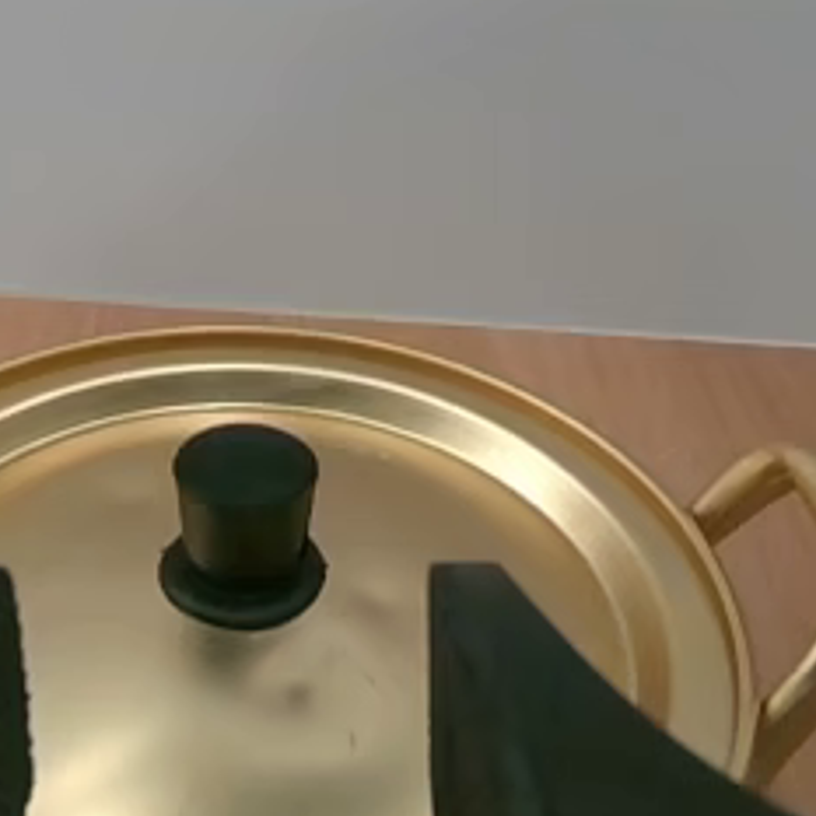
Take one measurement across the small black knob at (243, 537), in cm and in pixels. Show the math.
True size ~ 3.3 cm
Edge pixels: (243, 425), (243, 628)
Apparent size = 628 - 425 = 203 px
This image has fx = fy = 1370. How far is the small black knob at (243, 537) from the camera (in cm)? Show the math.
Distance from the camera = focal length * true size / apparent size = 1370 * 3.3 / 203 = 22.3 cm
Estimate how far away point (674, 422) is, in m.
0.411
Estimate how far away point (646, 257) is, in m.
0.441
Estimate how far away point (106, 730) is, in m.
0.195
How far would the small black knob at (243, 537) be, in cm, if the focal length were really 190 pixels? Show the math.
Distance from the camera = focal length * true size / apparent size = 190 * 3.3 / 203 = 3.1 cm
